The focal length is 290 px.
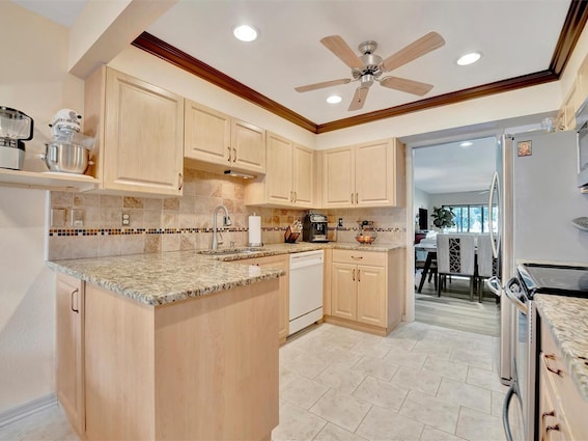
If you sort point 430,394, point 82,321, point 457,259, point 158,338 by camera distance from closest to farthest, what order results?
point 158,338 → point 82,321 → point 430,394 → point 457,259

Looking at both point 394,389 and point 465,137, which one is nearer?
point 394,389

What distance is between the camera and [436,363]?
2423 millimetres

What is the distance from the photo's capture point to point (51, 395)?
1827 millimetres

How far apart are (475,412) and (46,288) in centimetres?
277

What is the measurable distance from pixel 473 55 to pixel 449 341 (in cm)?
254

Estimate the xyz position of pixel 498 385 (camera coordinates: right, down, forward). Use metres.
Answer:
(1.46, 1.18, 2.09)

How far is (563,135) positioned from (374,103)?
1.67m

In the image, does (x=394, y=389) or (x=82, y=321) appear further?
(x=394, y=389)

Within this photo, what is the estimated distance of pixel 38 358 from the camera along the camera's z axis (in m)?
1.79

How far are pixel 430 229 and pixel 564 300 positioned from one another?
1042 centimetres

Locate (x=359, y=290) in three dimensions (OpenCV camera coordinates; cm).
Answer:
(71, 75, 315)

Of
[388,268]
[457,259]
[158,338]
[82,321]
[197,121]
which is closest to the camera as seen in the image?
[158,338]

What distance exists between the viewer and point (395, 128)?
332 cm

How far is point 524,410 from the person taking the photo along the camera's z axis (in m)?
1.31

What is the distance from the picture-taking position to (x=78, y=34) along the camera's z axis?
179cm

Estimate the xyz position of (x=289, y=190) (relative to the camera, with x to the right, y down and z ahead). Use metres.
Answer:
(-0.05, -0.34, 3.33)

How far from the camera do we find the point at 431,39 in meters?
1.60

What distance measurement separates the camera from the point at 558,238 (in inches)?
74.8

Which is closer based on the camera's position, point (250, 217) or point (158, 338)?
point (158, 338)

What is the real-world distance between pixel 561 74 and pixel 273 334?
3.05 meters

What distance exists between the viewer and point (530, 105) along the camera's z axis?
2.59 meters

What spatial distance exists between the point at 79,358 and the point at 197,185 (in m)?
1.62
